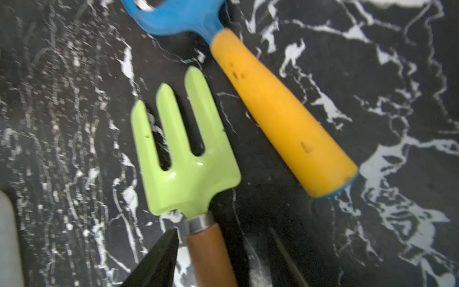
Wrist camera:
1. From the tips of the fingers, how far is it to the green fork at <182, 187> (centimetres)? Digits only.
4.0
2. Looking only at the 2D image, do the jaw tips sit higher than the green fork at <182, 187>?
no
